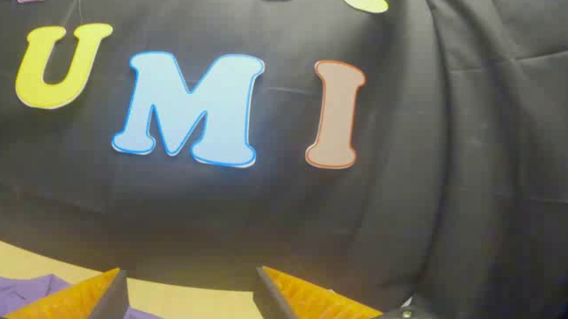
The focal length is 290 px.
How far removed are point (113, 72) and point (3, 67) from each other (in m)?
0.416

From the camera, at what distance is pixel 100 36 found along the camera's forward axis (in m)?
0.584

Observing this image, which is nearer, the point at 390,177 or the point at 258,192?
the point at 258,192

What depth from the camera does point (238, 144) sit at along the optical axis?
61.7cm

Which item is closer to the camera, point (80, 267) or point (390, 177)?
point (80, 267)

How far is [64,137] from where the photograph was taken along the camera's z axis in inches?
21.12

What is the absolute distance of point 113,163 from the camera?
1.848 feet

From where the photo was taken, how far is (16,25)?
0.501 metres

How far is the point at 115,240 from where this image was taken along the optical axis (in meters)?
0.551

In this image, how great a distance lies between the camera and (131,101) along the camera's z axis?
58.3 cm

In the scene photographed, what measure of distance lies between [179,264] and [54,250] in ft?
1.100

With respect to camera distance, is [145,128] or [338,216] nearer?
[145,128]

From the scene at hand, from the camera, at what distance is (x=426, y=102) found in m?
0.779

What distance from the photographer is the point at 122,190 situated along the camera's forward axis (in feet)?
1.843

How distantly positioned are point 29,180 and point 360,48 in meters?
0.995

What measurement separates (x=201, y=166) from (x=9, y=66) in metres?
0.704

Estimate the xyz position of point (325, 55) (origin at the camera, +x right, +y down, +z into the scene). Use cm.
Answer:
(12.6, -30.2, 70.0)

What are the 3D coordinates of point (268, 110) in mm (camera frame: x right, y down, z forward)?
(-33, -128, 646)

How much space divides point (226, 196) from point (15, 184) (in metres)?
0.573

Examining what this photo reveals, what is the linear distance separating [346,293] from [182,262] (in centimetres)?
45.6

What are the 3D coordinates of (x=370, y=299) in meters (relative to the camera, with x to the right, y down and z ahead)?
(0.280, 0.439, 0.693)
